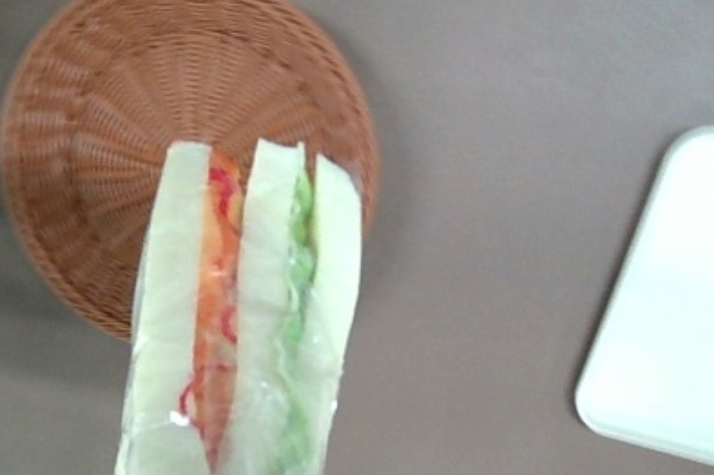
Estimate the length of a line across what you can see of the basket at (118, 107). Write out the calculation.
Actual span ≈ 28.6 cm
Edges: (8, 208), (344, 63)
Apparent span = √((344 − 8)² + (208 − 63)²) = 366 px
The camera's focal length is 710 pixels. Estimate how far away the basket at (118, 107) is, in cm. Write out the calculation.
Distance from the camera = focal length × actual span / apparent span = 710 × 28.6 / 366 = 55.5 cm
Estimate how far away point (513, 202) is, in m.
0.571
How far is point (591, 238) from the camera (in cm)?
57.2
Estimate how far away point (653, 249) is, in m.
0.566
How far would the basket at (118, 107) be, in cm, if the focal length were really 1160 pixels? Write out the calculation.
Distance from the camera = focal length × actual span / apparent span = 1160 × 28.6 / 366 = 90.6 cm
